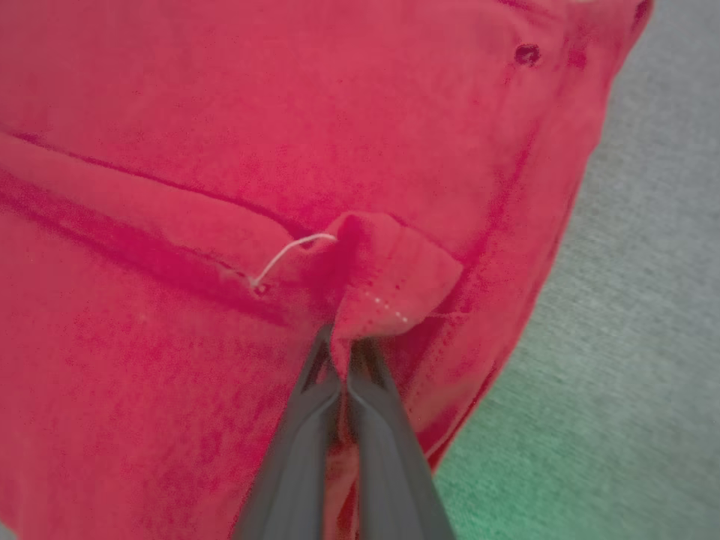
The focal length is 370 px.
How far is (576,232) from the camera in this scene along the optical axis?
0.118 metres

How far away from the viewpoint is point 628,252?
117mm

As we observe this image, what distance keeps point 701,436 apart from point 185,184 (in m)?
0.166

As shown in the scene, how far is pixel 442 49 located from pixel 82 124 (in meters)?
0.125

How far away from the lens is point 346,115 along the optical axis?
0.118 m

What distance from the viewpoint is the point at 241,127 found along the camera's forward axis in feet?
0.382

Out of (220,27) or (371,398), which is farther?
(220,27)

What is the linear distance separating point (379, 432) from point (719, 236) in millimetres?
129

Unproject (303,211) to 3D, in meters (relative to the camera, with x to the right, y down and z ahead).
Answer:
(-0.017, -0.017, 0.110)

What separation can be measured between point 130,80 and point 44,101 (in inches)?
1.29

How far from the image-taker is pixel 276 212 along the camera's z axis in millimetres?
109

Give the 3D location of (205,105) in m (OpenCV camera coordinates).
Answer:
(-0.051, -0.055, 0.118)

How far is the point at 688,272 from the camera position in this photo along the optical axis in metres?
0.117

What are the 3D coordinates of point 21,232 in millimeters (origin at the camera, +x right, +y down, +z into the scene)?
(-111, -12, 111)

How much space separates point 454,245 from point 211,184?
76 mm

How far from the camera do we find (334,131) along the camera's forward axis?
11.7cm

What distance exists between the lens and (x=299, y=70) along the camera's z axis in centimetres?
12.2

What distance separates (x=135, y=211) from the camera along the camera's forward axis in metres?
0.108

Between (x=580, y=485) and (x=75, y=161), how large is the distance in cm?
17.8

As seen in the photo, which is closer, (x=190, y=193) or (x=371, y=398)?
(x=371, y=398)
